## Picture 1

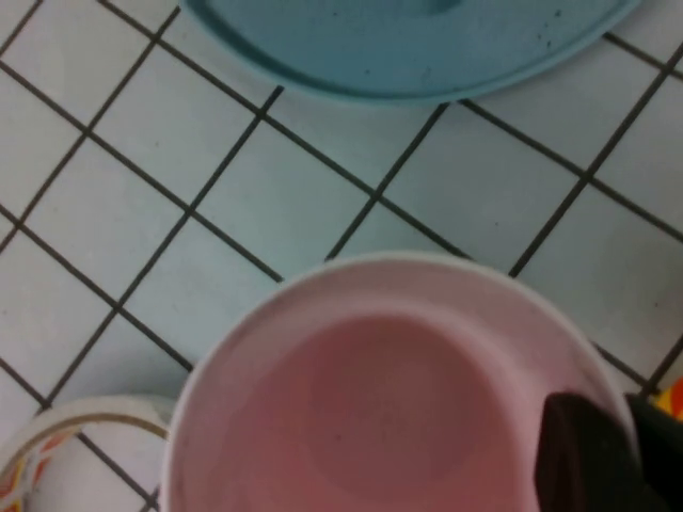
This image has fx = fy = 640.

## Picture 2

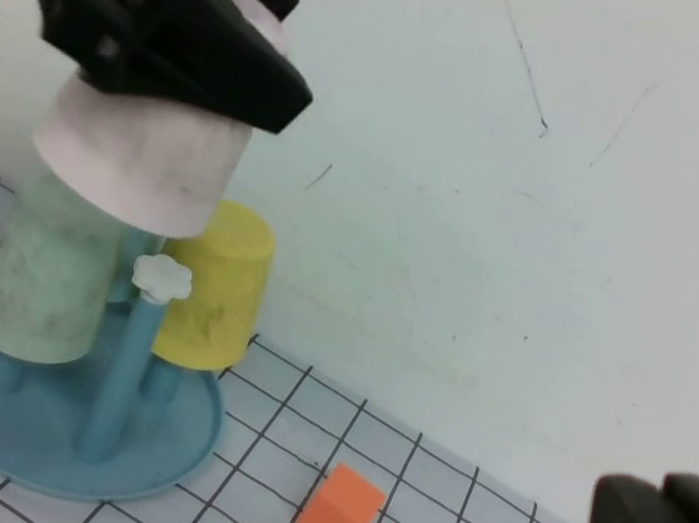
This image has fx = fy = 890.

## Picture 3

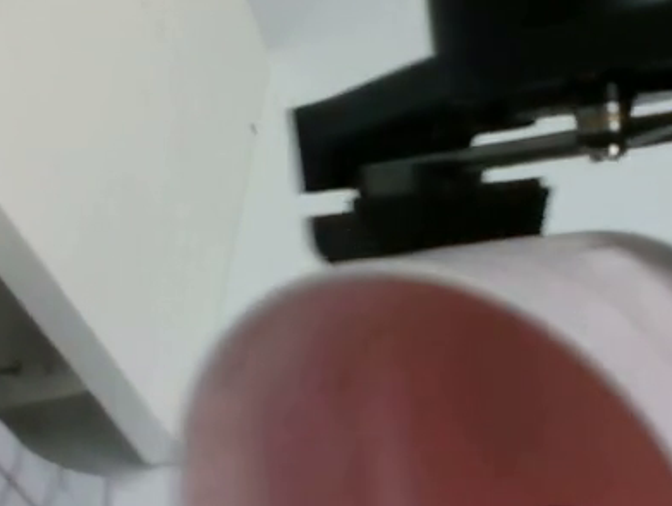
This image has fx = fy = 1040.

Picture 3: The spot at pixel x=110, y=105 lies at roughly 78.2 cm from the camera.
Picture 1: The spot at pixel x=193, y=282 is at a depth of 32.6 cm.
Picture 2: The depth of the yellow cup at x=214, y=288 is 44.0 cm.
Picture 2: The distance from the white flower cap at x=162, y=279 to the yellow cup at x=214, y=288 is 5.3 cm.
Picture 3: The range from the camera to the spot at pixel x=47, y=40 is 72.0 cm.
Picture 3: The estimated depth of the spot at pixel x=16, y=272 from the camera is 67.4 cm.
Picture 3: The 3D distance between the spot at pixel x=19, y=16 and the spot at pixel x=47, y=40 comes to 3.0 cm.
